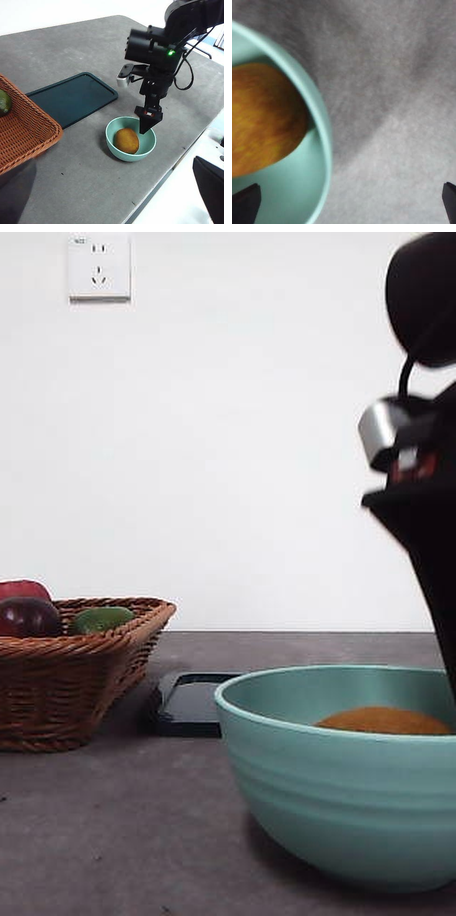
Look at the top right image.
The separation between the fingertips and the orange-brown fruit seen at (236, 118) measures 7 cm.
